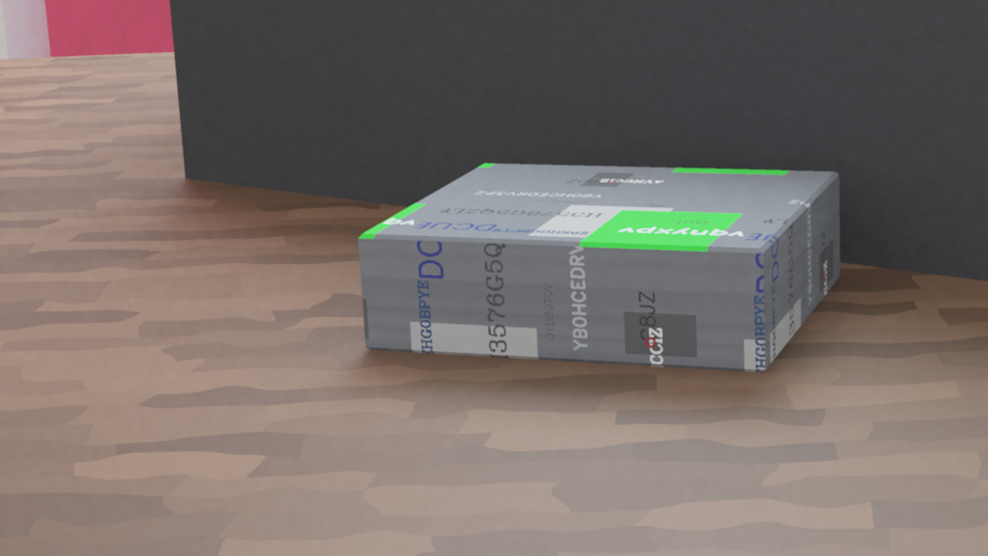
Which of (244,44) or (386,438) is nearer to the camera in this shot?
(386,438)

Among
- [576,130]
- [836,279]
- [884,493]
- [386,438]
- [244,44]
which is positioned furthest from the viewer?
[244,44]

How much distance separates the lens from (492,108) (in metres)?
0.55

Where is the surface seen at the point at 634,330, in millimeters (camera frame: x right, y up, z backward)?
(28, -10, -418)

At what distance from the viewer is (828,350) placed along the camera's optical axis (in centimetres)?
42.3

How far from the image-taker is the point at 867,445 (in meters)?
0.37

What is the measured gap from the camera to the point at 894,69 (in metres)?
0.47

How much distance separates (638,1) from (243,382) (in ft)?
0.49

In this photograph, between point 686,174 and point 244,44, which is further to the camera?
point 244,44

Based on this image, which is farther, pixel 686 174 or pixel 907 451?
pixel 686 174

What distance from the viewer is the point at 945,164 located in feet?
1.54

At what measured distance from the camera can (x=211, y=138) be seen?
615 mm

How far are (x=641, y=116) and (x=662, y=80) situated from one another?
0.037 ft

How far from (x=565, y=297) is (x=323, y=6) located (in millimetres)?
183

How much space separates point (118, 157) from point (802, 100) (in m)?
0.26

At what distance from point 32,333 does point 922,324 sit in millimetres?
193

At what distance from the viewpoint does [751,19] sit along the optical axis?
0.49 m

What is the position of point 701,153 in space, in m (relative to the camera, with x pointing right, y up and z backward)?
(0.050, 0.030, -0.509)

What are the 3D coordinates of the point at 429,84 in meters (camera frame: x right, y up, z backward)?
(-0.017, 0.051, -0.558)

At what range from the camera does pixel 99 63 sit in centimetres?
86.7

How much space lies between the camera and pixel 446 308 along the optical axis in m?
0.43

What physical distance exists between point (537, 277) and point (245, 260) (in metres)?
0.12

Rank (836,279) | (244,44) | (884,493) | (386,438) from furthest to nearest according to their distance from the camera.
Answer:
1. (244,44)
2. (836,279)
3. (386,438)
4. (884,493)
